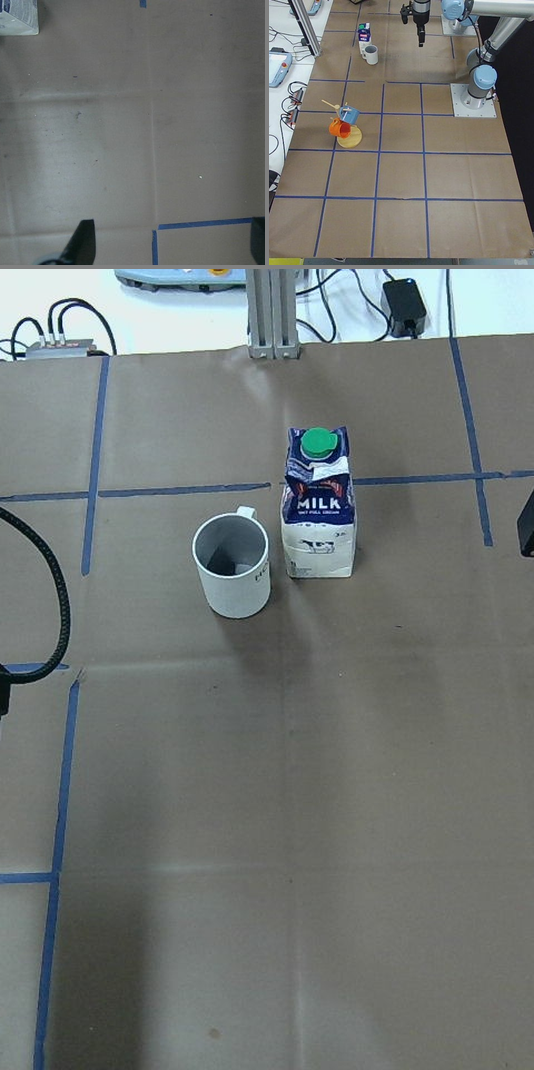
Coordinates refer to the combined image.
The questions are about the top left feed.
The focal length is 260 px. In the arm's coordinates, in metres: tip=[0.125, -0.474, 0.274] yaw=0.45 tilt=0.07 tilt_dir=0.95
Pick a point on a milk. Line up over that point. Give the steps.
Milk: at (5, 14)
Where the gripper would land: (150, 155)
Error right in the image: about -0.174 m
Error up in the image: about 0.194 m
Image right, in the arm's axes = (cos(yaw), sin(yaw)) = (cos(0.45), sin(0.45)) = (0.900, 0.435)
Image up, in the arm's axes = (-sin(yaw), cos(yaw)) = (-0.435, 0.900)
Move = error right * image right + error up * image up = -0.174 * (0.900, 0.435) + 0.194 * (-0.435, 0.900) = (-0.241, 0.099) m
New position = tip + move = (0.125, -0.474) + (-0.241, 0.099) = (-0.116, -0.375) m
Length of the move = sqrt((-0.241)^2 + 0.099^2) = 0.261 m
Lined up already (within 0.02 m)? 0.261 >= 0.02, so no
